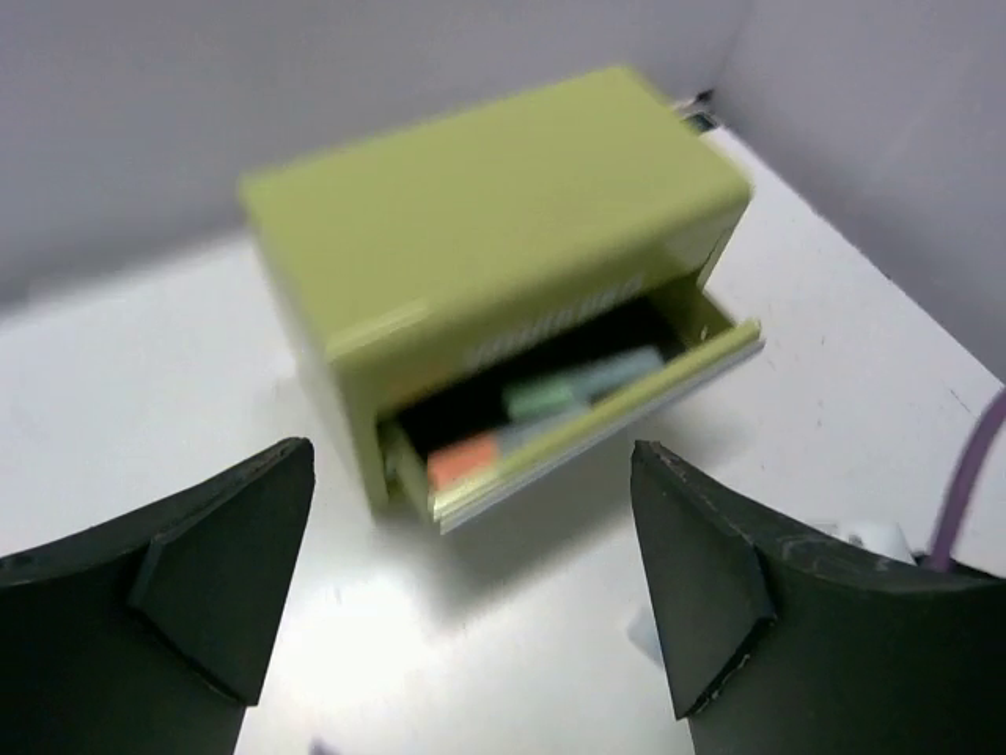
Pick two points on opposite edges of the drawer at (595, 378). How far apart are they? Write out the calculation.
Real span: about 26.1 cm
Endpoints: (390, 488), (722, 311)
Span in the image = sqrt((722 - 390)^2 + (488 - 311)^2) = 376 px
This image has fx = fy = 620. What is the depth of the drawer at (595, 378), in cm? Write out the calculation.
Distance = focal length * real span / span in the image = 620 * 26.1 / 376 = 43.0 cm
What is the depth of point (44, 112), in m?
0.449
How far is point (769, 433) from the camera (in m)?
0.520
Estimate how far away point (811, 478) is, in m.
0.500
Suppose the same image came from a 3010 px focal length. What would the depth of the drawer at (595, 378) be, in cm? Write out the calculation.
Distance = focal length * real span / span in the image = 3010 * 26.1 / 376 = 208.9 cm
